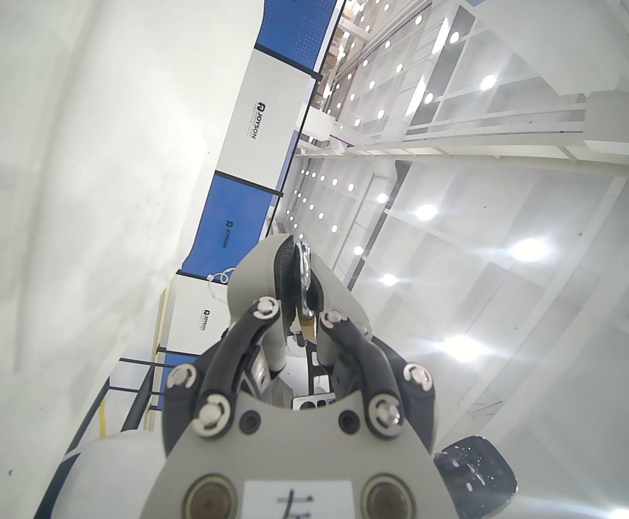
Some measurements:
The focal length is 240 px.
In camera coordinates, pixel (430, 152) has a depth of 305in.
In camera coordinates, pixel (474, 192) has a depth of 267in.
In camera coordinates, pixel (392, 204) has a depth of 383in.
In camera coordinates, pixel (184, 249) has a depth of 21in.
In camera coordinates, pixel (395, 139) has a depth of 365in.
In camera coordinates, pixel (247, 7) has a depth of 12in.
